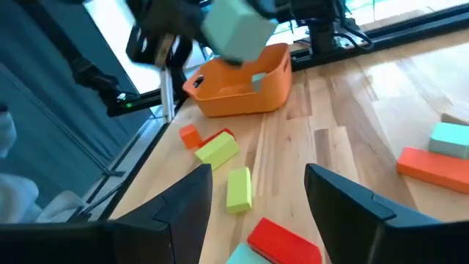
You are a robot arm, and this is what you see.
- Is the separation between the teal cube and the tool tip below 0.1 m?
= yes
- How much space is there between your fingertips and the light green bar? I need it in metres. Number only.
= 0.198
